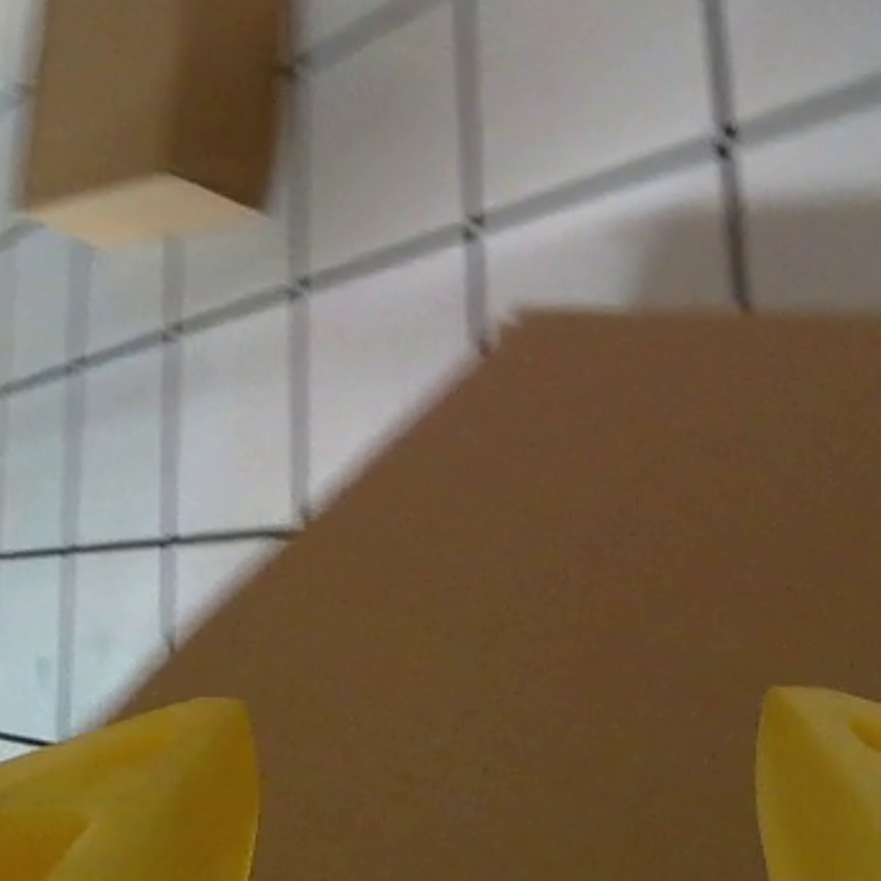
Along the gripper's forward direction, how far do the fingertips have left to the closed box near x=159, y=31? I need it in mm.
The closed box near x=159, y=31 is 376 mm ahead.
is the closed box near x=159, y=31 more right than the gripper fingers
Nope.
